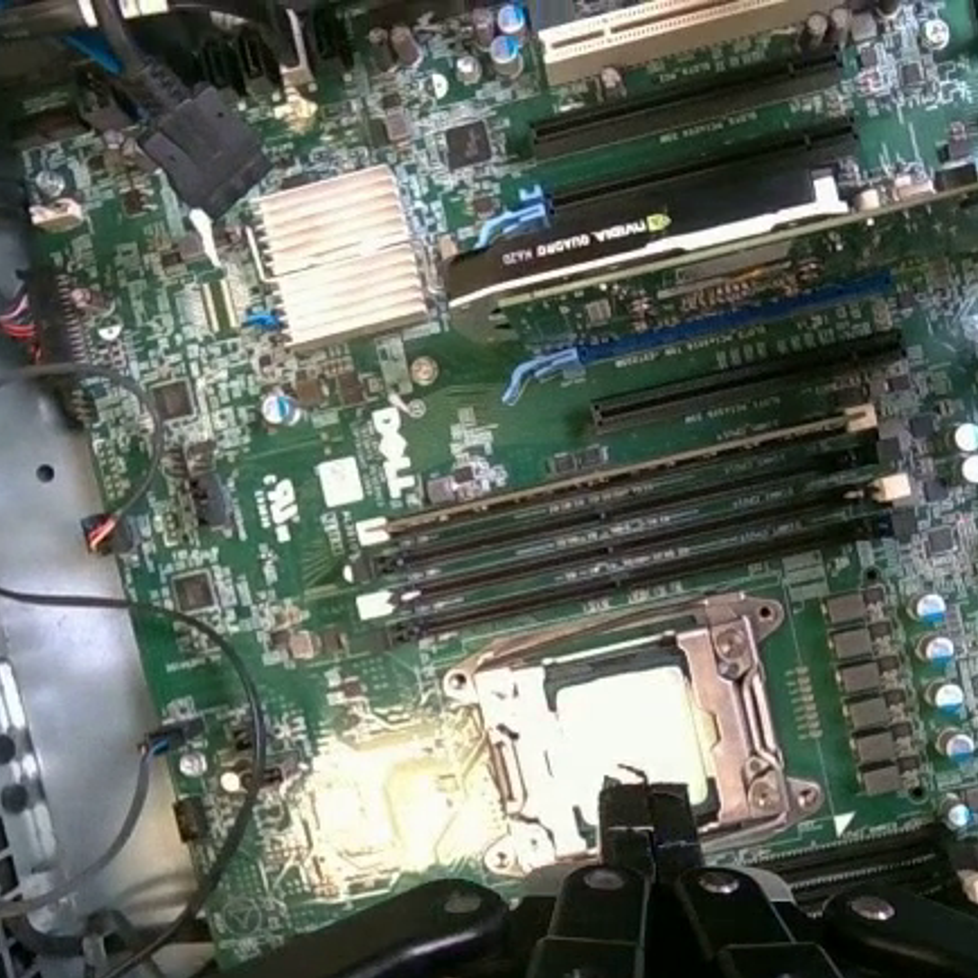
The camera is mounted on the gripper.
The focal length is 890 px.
how far away is the cpu from the camera in this shot -> 26.1 cm.
Could you tell me whether the ribbed silver heat sink would fit into a gap 6.3 cm wide? (yes/no) -> Yes.
As seen in the photo, which lies farther from the camera: the black graphics card or the ribbed silver heat sink? -> The ribbed silver heat sink.
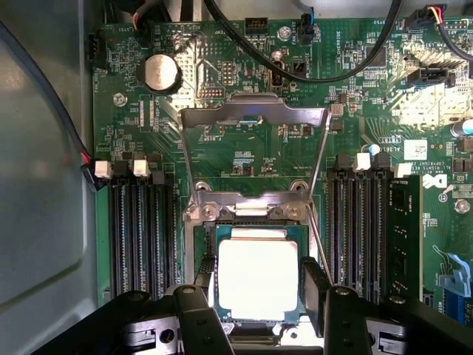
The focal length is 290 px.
how far away is the cpu from the camera in this shot -> 13.7 cm.
Could you tell me whether the coin battery would fit into a gap 5 cm wide? (yes/no) -> Yes.
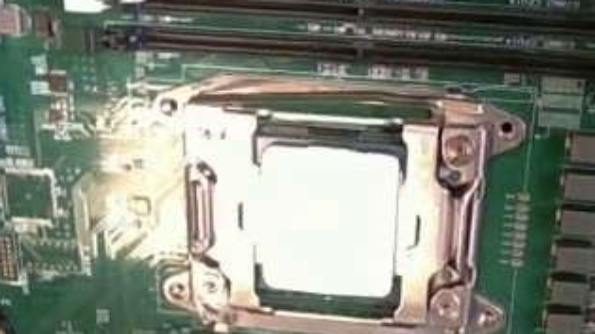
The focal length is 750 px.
how far away is the green motherboard from the camera in this shot -> 22.9 cm.
Could you tell me whether the cpu would fit into a gap 9 cm wide? (yes/no) -> Yes.
